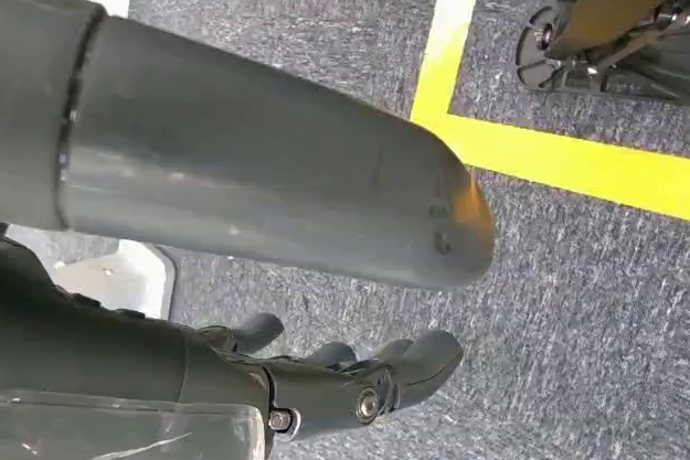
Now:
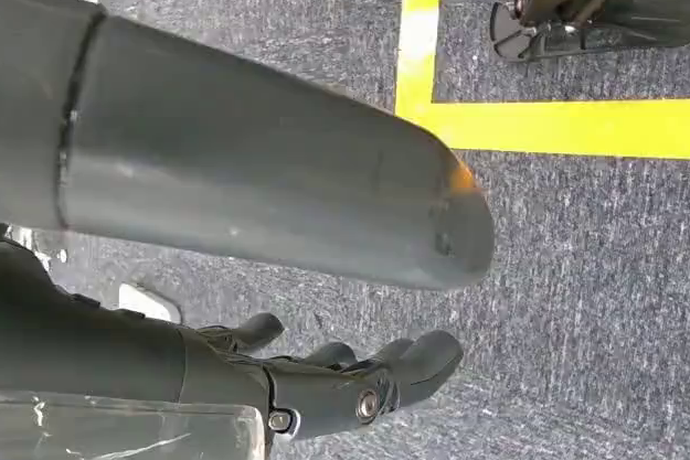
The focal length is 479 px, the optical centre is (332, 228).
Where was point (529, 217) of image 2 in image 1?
[521, 244]
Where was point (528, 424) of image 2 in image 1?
[484, 437]
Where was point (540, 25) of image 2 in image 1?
[564, 60]
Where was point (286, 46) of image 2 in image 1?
[315, 28]
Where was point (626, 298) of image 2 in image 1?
[597, 339]
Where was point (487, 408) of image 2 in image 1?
[449, 415]
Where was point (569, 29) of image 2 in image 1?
[591, 71]
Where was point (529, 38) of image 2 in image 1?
[552, 69]
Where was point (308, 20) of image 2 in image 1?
[341, 5]
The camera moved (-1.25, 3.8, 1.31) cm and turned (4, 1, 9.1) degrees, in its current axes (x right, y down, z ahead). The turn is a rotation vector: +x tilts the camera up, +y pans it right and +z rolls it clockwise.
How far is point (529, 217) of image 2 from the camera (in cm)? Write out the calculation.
Same point in image 1: (521, 244)
Lens distortion: small
With the camera's turn undone = (521, 244) rotated by (-4, -1, -9.1) degrees = (515, 248)
Disparity in y = 248 − 217 = 31 px
Pixels from centre = 248 − 228 = 20 px
Depth = (focal length × move down − pixels from centre × move ahead) / disparity = (479 × 3.8 − 20 × 1.31) / 31 = (1820.2 − 26.2) / 31 = 1794 / 31 = 57.9 cm
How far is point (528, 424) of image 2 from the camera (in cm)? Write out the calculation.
Same point in image 1: (484, 437)
Lens distortion: small
With the camera's turn undone = (484, 437) rotated by (-4, -1, -9.1) degrees = (514, 449)
Disparity in y = 449 − 424 = 25 px
Pixels from centre = 449 − 228 = 221 px
Depth = (focal length × move down − pixels from centre × move ahead) / disparity = (479 × 3.8 − 221 × 1.31) / 25 = (1820.2 − 289.51) / 25 = 1530.69 / 25 = 61.2 cm
